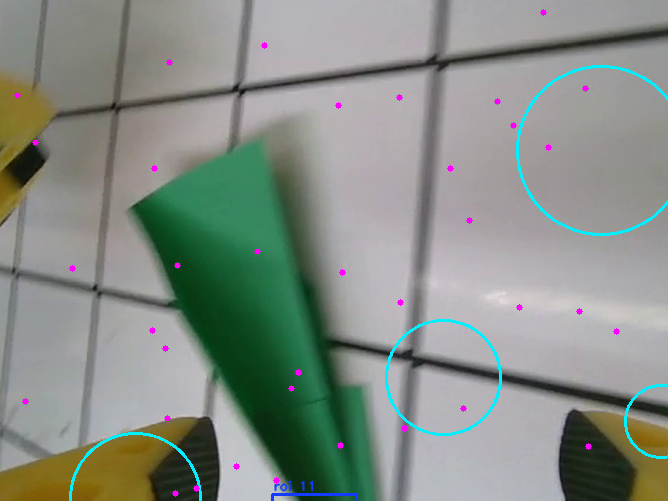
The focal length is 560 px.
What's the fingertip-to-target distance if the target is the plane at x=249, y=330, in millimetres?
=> 136 mm
